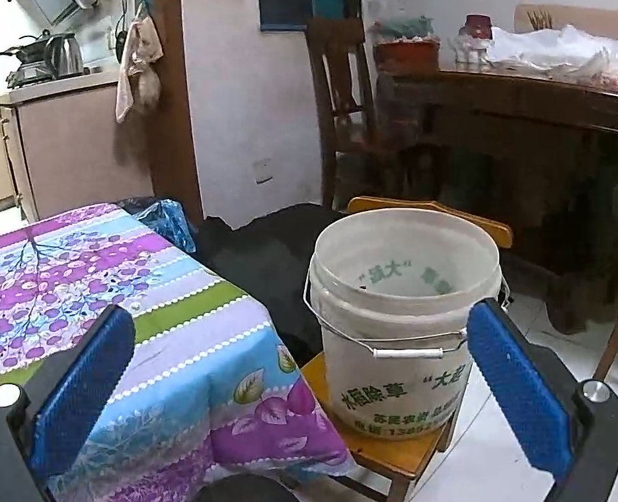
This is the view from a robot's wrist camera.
Work out how far the point at x=234, y=71 is from the camera's viewpoint. In millimetres, please. Leave out the unit.
1391
The point at x=249, y=379 and the point at x=499, y=358: which is further from the camera?
point at x=249, y=379
the depth at the point at x=357, y=220 in millimetres? Leave out the unit.
600
Hey, which is nearer the camera, the point at x=225, y=119 or the point at x=19, y=420?
point at x=19, y=420
Depth estimate for the point at x=234, y=221, please. In millimetres, please. Leave out the unit.
1615
